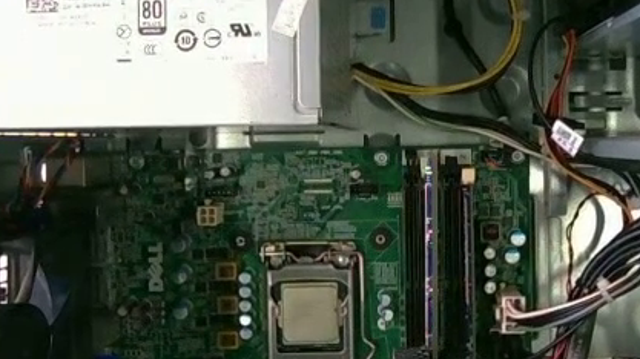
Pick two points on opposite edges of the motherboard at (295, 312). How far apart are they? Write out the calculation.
Physical span ≈ 20.6 cm
Edges: (108, 312), (493, 312)
Apparent span = 493 - 108 = 385 px
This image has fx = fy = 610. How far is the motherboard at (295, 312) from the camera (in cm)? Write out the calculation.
Depth = focal length · physical span / apparent span = 610 · 20.6 / 385 = 32.6 cm
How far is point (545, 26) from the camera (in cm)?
32.5
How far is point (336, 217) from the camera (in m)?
0.33
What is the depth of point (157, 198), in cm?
32.7
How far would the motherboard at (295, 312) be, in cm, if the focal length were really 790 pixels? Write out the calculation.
Depth = focal length · physical span / apparent span = 790 · 20.6 / 385 = 42.3 cm
